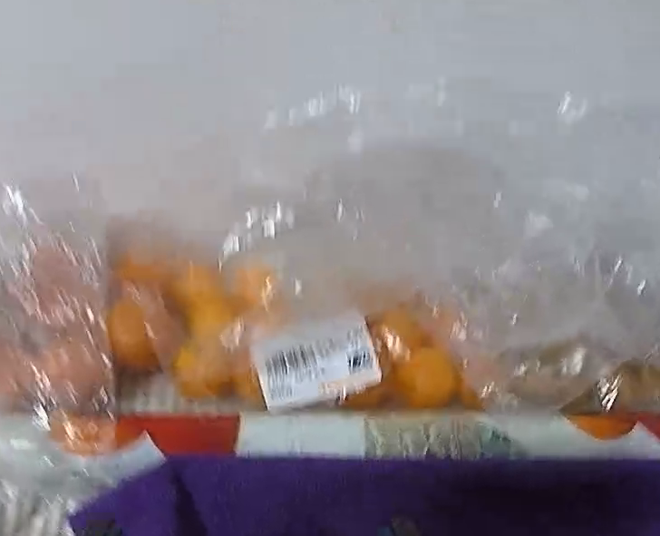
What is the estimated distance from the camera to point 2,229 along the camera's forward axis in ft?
0.745

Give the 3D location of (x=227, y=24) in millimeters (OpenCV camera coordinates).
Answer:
(-47, -127, 264)

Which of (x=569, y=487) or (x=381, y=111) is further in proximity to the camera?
(x=381, y=111)

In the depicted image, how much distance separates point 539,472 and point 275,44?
237 mm

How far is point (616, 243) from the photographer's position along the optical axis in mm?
282

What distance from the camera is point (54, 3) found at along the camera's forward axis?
0.242 metres

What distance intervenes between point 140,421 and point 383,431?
0.342ft

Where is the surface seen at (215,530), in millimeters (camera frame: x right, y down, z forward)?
(-42, 98, 190)

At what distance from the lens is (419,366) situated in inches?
10.33

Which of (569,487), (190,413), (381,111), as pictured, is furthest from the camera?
(381,111)

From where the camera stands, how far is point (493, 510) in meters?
0.215

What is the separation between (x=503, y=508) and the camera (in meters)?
0.216

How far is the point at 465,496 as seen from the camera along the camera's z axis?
21.3 centimetres

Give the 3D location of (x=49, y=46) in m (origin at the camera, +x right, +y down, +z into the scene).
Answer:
(-0.140, -0.125, 0.254)

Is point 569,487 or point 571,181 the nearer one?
point 569,487

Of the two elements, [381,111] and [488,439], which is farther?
[381,111]

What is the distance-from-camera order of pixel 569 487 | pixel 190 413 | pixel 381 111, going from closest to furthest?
pixel 569 487
pixel 190 413
pixel 381 111

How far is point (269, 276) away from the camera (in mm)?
266

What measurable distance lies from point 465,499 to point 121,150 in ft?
0.795

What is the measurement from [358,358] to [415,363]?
0.028m

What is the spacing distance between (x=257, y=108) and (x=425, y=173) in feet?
0.296

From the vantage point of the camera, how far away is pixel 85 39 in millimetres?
256

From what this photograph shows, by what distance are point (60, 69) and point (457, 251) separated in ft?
0.748
